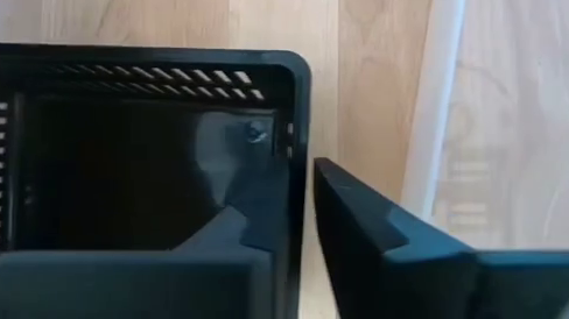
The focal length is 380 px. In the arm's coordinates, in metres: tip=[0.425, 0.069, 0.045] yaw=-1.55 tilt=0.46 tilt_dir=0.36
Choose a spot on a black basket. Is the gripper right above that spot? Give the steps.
Black basket: pixel (103, 160)
Where the gripper would land: (310, 168)
Gap right in the image ≈ -0.092 m
Gap up in the image ≈ 0.004 m
Image right, in the arm's axes = (cos(yaw), sin(yaw)) = (cos(-1.55), sin(-1.55)) = (0.021, -1.000)
Image up, in the arm's axes = (-sin(yaw), cos(yaw)) = (1.000, 0.021)
Move = gap right · image right + gap up · image up = -0.092 · (0.021, -1.000) + 0.004 · (1.000, 0.021) = (0.002, 0.092) m
New position = tip + move = (0.425, 0.069) + (0.002, 0.092) = (0.427, 0.161) m
Distance to move = √(0.002² + 0.092²) = 0.092 m
Lined up (within 0.02 m)? 0.092 ≥ 0.02, so no
